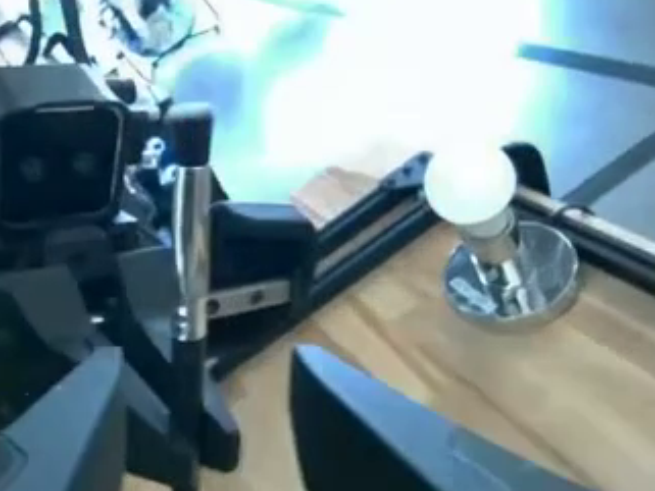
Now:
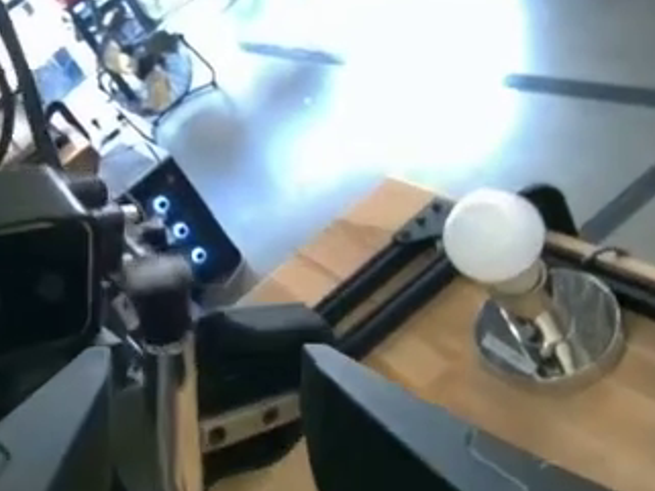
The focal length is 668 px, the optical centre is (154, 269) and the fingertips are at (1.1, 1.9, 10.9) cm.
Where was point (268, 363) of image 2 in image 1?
[261, 252]
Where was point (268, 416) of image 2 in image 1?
[259, 301]
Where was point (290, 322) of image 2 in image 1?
[283, 216]
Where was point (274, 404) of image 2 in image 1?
[265, 291]
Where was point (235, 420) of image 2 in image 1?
[229, 296]
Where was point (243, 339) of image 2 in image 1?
[243, 227]
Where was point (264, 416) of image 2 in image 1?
[256, 301]
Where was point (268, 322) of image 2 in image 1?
[264, 214]
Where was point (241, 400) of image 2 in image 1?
[236, 281]
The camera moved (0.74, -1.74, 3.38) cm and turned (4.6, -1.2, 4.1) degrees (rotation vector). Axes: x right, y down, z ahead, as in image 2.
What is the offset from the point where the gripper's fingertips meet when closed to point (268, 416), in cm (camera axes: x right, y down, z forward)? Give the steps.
In image 1: (259, 301)
Lens distortion: small
With the camera's turn undone = (259, 301) rotated by (-4.6, 1.2, -4.1) degrees = (278, 347)
Disparity in y = 347 - 416 = -69 px
Pixels from centre = 347 - 269 = 78 px
Depth = (focal length * move down - pixels from centre * move ahead) / disparity = (668 * (-1.74) - 78 * 3.38) / (-69) = (-1162.32 - 263.64) / (-69) = -1425.96 / (-69) = 20.7 cm
Right of the camera = (x - centre x) * depth / focal length = (268 - 154) * 20.7 / 668 = 3.5 cm
Down from the camera = (y - centre y) * depth / focal length = (416 - 269) * 20.7 / 668 = 4.6 cm
Offset = (right, down, depth) - fingertips = (3.5, 4.6, 20.7) - (1.1, 1.9, 10.9) = (2.4, 2.7, 9.8) cm
Would the fingertips close on that exact spot? no
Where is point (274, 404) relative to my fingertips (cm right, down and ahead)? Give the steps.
In image 1: (265, 291)
Lens distortion: small
With the camera's turn undone = (265, 291) rotated by (-4.6, 1.2, -4.1) degrees = (283, 336)
Disparity in y = 336 - 404 = -68 px
Pixels from centre = 336 - 269 = 67 px
Depth = (focal length * move down - pixels from centre * move ahead) / disparity = (668 * (-1.74) - 67 * 3.38) / (-68) = (-1162.32 - 226.46) / (-68) = -1388.78 / (-68) = 20.4 cm
Right of the camera = (x - centre x) * depth / focal length = (274 - 154) * 20.4 / 668 = 3.7 cm
Down from the camera = (y - centre y) * depth / focal length = (404 - 269) * 20.4 / 668 = 4.1 cm
Offset = (right, down, depth) - fingertips = (3.7, 4.1, 20.4) - (1.1, 1.9, 10.9) = (2.6, 2.2, 9.5) cm
Would the fingertips close on that exact spot? no
